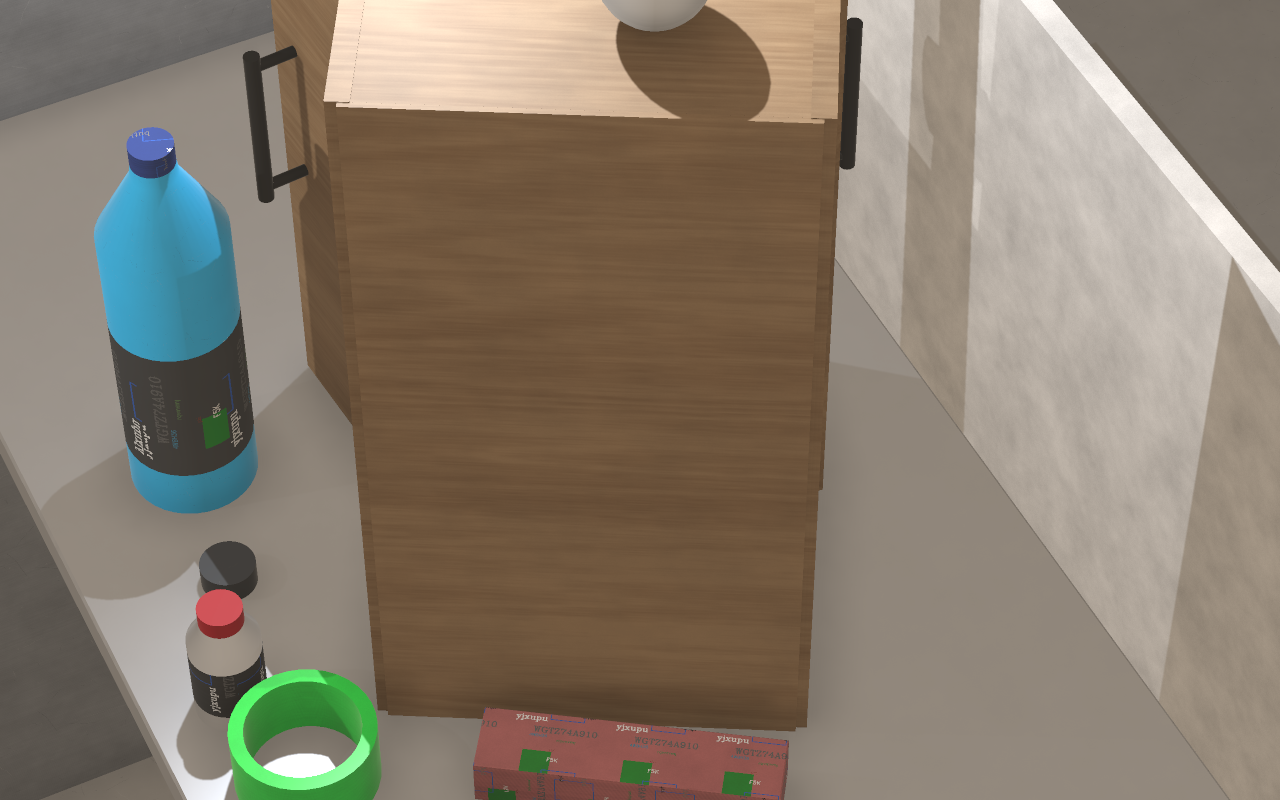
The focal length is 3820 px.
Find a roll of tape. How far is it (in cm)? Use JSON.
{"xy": [301, 709], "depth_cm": 247.6}
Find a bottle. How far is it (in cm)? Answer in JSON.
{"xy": [176, 333], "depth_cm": 247.4}
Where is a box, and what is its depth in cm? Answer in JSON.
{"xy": [620, 761], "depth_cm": 242.4}
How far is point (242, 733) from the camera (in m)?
2.426
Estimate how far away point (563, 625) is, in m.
2.415
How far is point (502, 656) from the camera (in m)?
2.442
